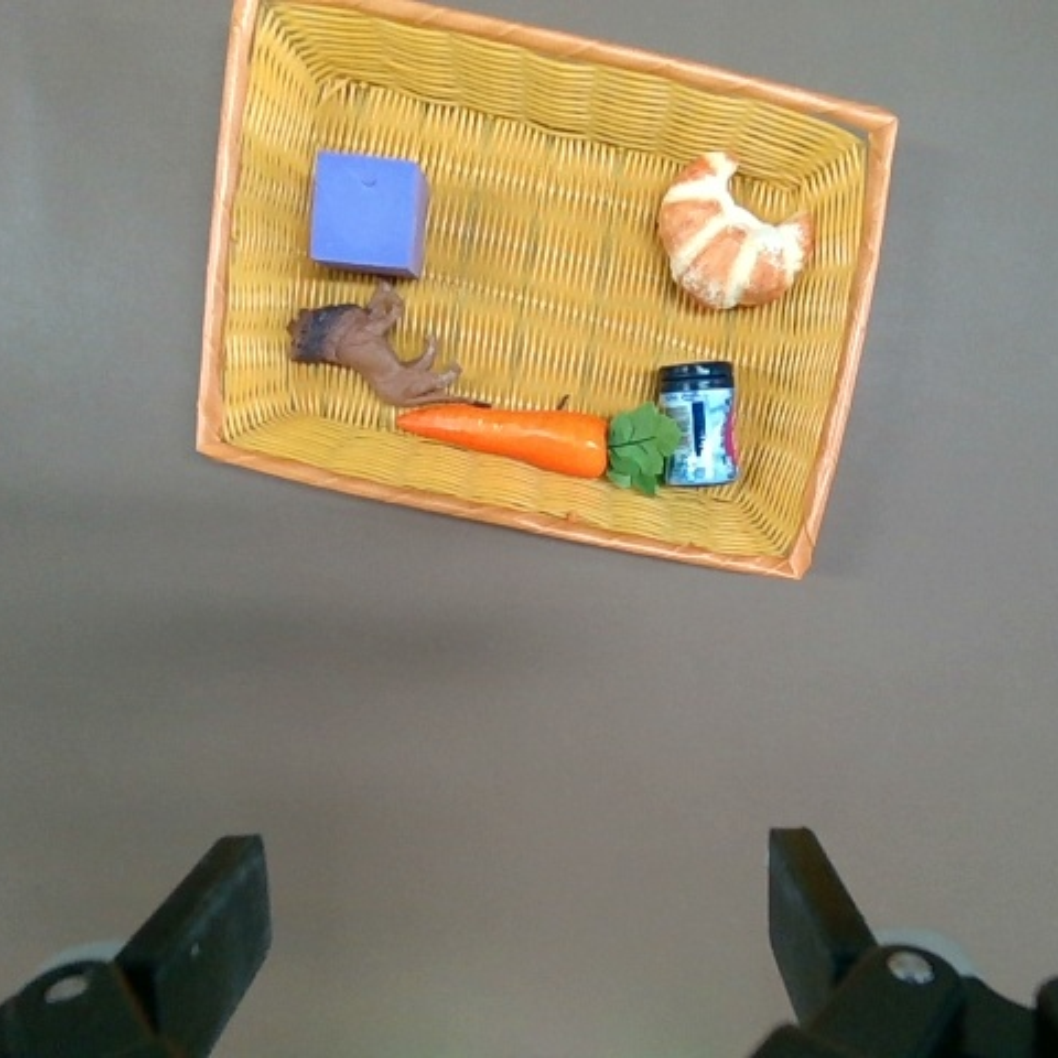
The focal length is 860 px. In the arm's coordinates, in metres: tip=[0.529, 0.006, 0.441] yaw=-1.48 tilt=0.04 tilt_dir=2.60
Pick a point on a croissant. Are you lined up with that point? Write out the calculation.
Croissant: pixel (732, 258)
Going straight down, the gripper lands at: (569, 537)
Gap right in the picture ≈ 0.104 m
Gap up in the picture ≈ 0.171 m
Picture right, in the arm's axes = (cos(yaw), sin(yaw)) = (cos(-1.48), sin(-1.48)) = (0.091, -0.996)
Picture up, in the arm's axes = (-sin(yaw), cos(yaw)) = (0.996, 0.091)
Move = gap right * picture right + gap up * picture up = 0.104 * (0.091, -0.996) + 0.171 * (0.996, 0.091) = (0.180, -0.088) m
Goal = tip + move = (0.529, 0.006) + (0.180, -0.088) = (0.709, -0.082) m
Length of the move = sqrt(0.180^2 + (-0.088)^2) = 0.200 m
Lined up (within 0.02 m)? 0.200 >= 0.02, so no
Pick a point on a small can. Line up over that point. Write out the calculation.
Small can: pixel (697, 391)
Going straight down, the gripper lands at: (569, 537)
Gap right in the picture ≈ 0.083 m
Gap up in the picture ≈ 0.091 m
Picture right, in the arm's axes = (cos(yaw), sin(yaw)) = (cos(-1.48), sin(-1.48)) = (0.091, -0.996)
Picture up, in the arm's axes = (-sin(yaw), cos(yaw)) = (0.996, 0.091)
Move = gap right * picture right + gap up * picture up = 0.083 * (0.091, -0.996) + 0.091 * (0.996, 0.091) = (0.098, -0.074) m
Goal = tip + move = (0.529, 0.006) + (0.098, -0.074) = (0.627, -0.068) m
Length of the move = sqrt(0.098^2 + (-0.074)^2) = 0.123 m
Already lined up (within 0.02 m)? 0.123 >= 0.02, so no
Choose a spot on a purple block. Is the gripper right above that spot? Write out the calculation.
Purple block: pixel (369, 199)
Going straight down, the gripper lands at: (569, 537)
Gap right in the picture ≈ -0.116 m
Gap up in the picture ≈ 0.207 m
Picture right, in the arm's axes = (cos(yaw), sin(yaw)) = (cos(-1.48), sin(-1.48)) = (0.091, -0.996)
Picture up, in the arm's axes = (-sin(yaw), cos(yaw)) = (0.996, 0.091)
Move = gap right * picture right + gap up * picture up = -0.116 * (0.091, -0.996) + 0.207 * (0.996, 0.091) = (0.196, 0.134) m
Goal = tip + move = (0.529, 0.006) + (0.196, 0.134) = (0.725, 0.140) m
Length of the move = sqrt(0.196^2 + 0.134^2) = 0.237 m
Lined up (within 0.02 m)? 0.237 >= 0.02, so no
